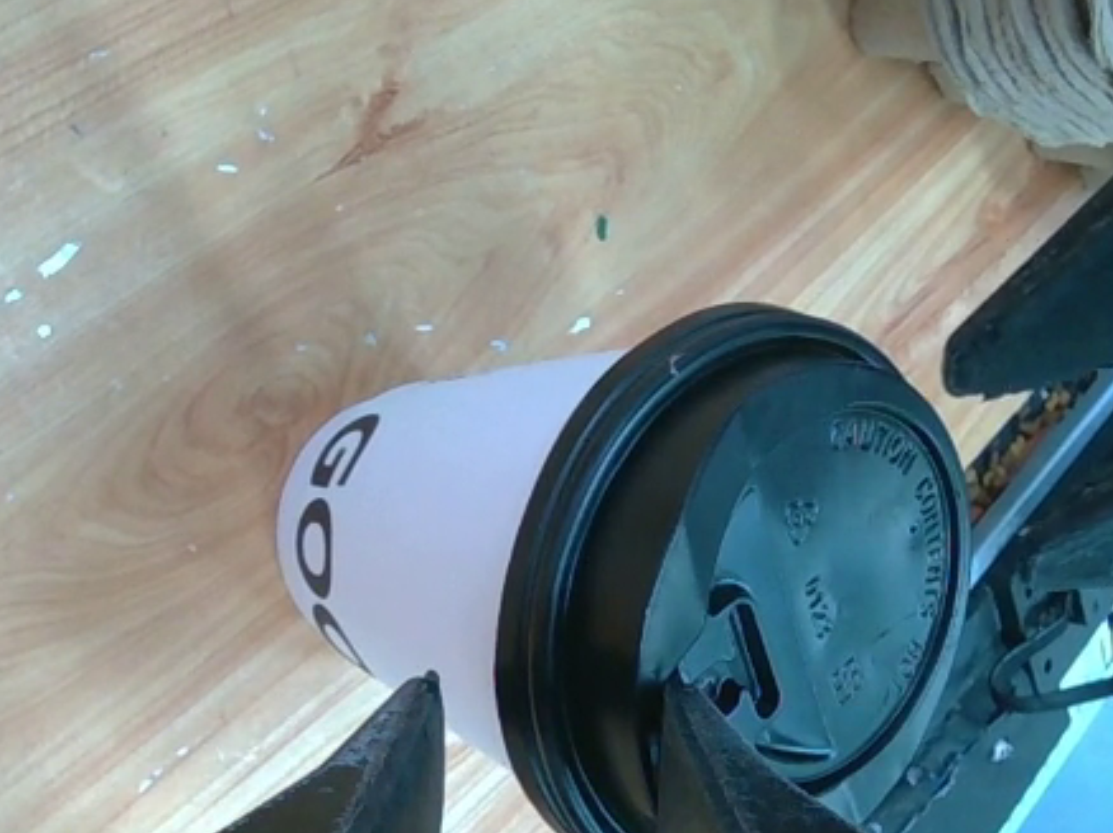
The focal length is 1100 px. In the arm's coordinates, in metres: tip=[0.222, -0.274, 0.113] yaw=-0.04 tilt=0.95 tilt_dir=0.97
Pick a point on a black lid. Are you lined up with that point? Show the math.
Black lid: at (738, 562)
Going straight down, the gripper lands at: (548, 703)
Offset right in the image ~ 0.023 m
Offset up in the image ~ 0.019 m
Image right, in the arm's axes = (cos(yaw), sin(yaw)) = (cos(-0.04), sin(-0.04)) = (0.999, -0.040)
Image up, in the arm's axes = (-sin(yaw), cos(yaw)) = (0.040, 0.999)
Move = offset right * image right + offset up * image up = 0.023 * (0.999, -0.040) + 0.019 * (0.040, 0.999) = (0.024, 0.018) m
New position = tip + move = (0.222, -0.274) + (0.024, 0.018) = (0.246, -0.256) m
Length of the move = sqrt(0.024**2 + 0.018**2) = 0.030 m
Lined up (within 0.02 m)? 0.030 >= 0.02, so no
